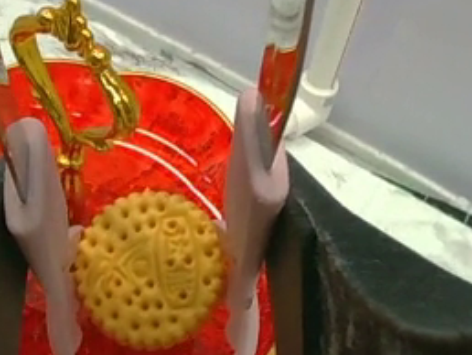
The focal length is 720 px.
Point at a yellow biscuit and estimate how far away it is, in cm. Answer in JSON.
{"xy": [149, 268], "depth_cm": 13.4}
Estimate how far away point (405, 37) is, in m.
0.554
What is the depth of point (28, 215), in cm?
11.8
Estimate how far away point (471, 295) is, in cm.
7.5
